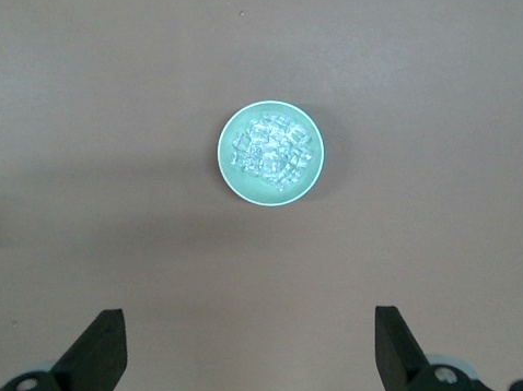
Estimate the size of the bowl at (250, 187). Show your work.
True span: about 13.7 cm
Edge pixels: (218, 153), (324, 153)
Apparent span = 324 - 218 = 106 px
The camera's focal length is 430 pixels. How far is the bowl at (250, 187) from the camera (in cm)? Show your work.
Distance = focal length * true span / apparent span = 430 * 13.7 / 106 = 55.6 cm
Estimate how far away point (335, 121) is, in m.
0.58
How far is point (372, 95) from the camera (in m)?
0.58
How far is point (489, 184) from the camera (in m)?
0.59
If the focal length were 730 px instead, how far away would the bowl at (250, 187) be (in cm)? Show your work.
Distance = focal length * true span / apparent span = 730 * 13.7 / 106 = 94.3 cm
